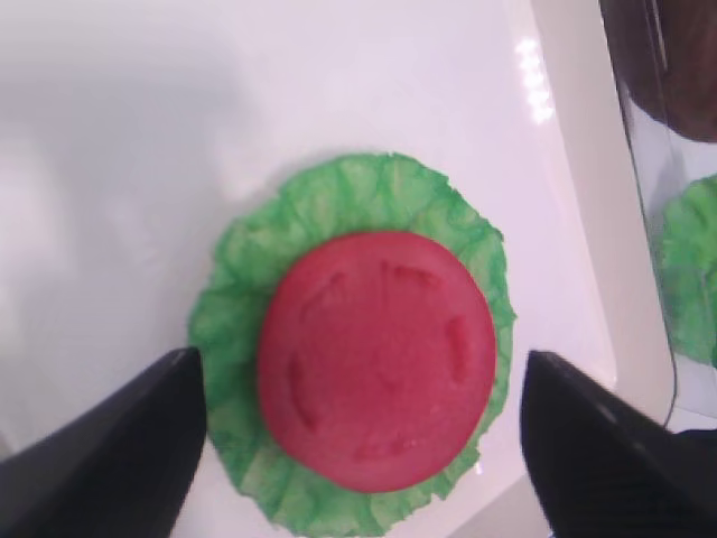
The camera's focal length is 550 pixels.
lateral move to align with the lettuce at (241, 337) = left: 3.5 centimeters
